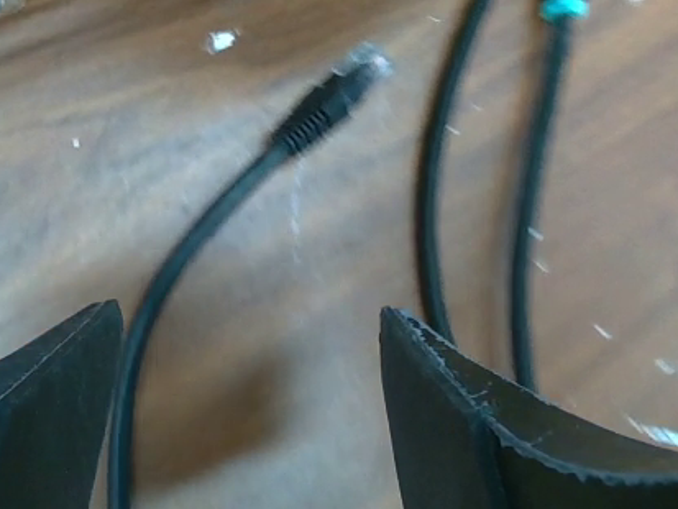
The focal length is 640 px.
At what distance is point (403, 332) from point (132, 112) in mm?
107

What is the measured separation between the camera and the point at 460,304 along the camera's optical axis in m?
0.212

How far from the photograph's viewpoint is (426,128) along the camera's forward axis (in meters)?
0.209

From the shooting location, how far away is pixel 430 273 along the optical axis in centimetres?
20.5

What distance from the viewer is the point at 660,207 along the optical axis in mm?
237

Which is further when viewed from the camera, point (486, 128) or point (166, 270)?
point (486, 128)

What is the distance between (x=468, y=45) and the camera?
211mm

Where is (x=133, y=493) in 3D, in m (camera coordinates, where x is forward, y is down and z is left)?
(0.180, 0.067, 0.058)

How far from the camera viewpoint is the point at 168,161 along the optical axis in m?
0.184

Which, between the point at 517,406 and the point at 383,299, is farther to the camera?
the point at 383,299

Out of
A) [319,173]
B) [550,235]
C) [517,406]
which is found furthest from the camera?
[550,235]

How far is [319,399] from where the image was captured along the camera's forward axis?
0.197 m

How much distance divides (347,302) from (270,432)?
45 mm

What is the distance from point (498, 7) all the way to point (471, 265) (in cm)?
8.9

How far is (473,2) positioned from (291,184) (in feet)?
0.294

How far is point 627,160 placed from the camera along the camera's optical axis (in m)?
0.233

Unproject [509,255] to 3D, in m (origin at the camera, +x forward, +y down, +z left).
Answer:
(0.218, 0.000, -0.056)

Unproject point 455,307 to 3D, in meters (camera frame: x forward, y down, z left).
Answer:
(0.211, 0.017, -0.037)

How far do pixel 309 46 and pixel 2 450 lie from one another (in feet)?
0.496

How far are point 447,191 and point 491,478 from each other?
0.465 feet

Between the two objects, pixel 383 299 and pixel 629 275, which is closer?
pixel 383 299

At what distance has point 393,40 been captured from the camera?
0.207 m

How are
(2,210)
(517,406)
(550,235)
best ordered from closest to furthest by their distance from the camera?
(517,406), (2,210), (550,235)
